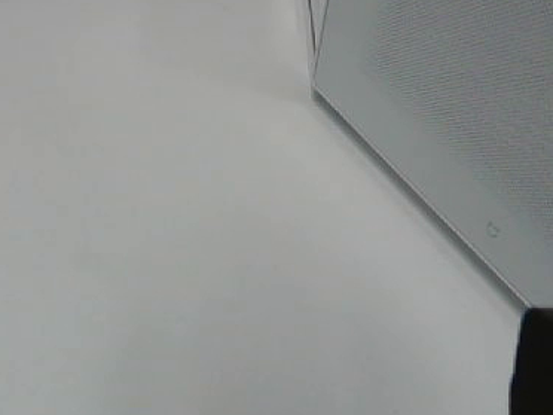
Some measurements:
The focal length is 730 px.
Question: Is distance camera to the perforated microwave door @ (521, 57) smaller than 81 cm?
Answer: Yes

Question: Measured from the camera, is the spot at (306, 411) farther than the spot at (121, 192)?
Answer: No

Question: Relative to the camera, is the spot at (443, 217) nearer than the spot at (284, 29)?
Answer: Yes

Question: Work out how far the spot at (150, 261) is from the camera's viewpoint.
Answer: 42.9 cm

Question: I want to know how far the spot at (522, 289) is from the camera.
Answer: 41.8 cm

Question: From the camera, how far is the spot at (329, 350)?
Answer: 40.4 cm

